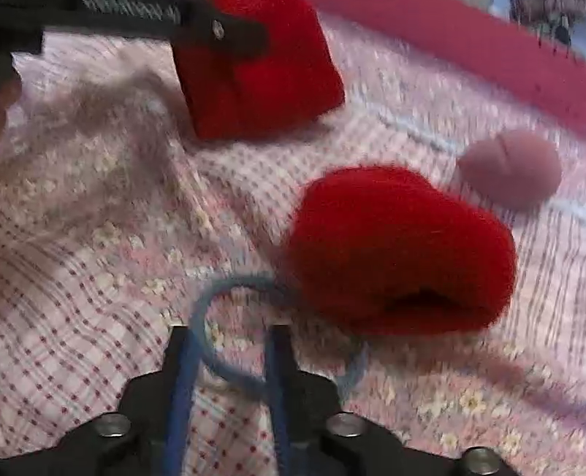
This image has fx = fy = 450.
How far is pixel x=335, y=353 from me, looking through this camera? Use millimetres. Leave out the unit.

159

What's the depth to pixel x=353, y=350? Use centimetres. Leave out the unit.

16.0

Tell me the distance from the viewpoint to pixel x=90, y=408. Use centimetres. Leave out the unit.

13.1

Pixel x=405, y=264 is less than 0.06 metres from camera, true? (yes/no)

no

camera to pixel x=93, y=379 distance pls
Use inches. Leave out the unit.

5.4

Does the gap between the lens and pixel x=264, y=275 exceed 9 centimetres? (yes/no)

yes

